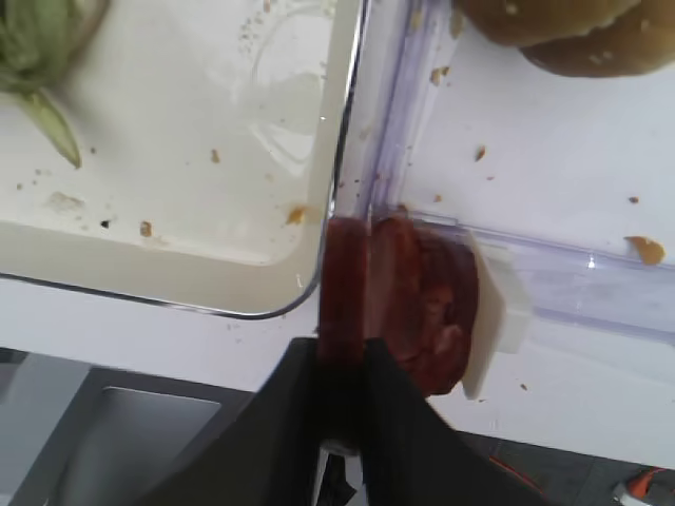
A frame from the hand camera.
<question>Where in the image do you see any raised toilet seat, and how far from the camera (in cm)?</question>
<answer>can't see any raised toilet seat</answer>
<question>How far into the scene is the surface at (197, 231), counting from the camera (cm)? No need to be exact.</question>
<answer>around 21 centimetres</answer>
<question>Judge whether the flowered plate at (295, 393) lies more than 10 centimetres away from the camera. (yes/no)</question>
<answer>flowered plate not found</answer>
